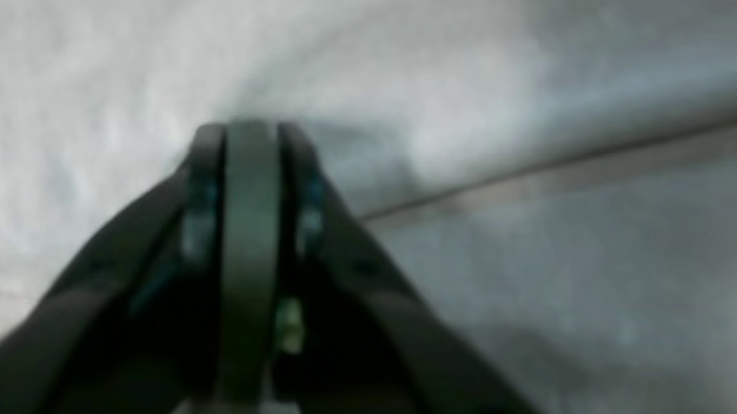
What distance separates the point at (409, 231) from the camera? 147 millimeters.
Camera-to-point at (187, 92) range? 131 millimeters.
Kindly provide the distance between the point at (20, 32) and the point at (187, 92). 37 millimeters.
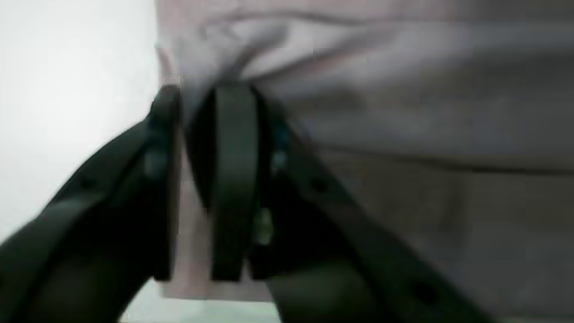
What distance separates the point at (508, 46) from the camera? 158 millimeters.
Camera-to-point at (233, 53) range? 136 millimeters.
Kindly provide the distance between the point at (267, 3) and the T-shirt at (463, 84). 66 millimeters.
